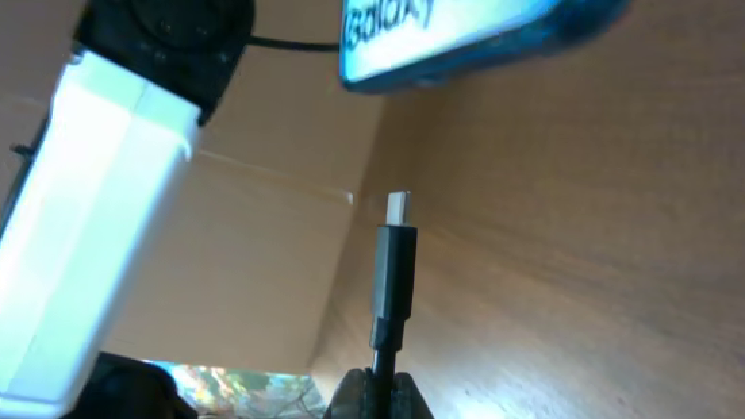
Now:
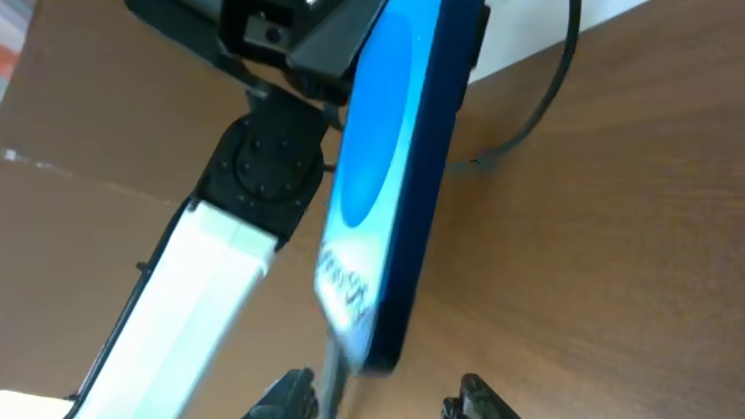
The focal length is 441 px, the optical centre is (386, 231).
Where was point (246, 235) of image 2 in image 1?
[157, 102]
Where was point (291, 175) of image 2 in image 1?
[212, 8]
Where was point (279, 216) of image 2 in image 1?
[198, 74]
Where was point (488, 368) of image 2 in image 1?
[460, 287]
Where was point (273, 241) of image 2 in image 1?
[195, 110]
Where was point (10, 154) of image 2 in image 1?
out of view
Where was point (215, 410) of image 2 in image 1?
[170, 341]
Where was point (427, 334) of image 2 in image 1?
hidden
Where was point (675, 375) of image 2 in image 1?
[667, 283]
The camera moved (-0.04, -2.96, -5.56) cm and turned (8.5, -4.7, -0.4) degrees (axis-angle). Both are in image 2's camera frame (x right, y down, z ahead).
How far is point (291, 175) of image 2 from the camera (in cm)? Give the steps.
Same point in image 1: (212, 8)
Lens distortion: small
With the camera's turn undone = (212, 8) rotated by (-8.5, 4.7, 0.4) degrees = (263, 89)
Shift in y = 89 - 175 = -86 px
Pixels from centre = 89 - 231 = -142 px
Depth = (focal length · move down - pixels from centre · move ahead) / shift = (441 · (-2.96) - (-142) · (-5.56)) / (-86) = (-1305.36 - 789.52) / (-86) = -2094.88 / (-86) = 24.4 cm
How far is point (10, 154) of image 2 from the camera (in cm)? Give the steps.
Same point in image 1: out of view, so can't triangulate
Depth ≈ 65.7 cm
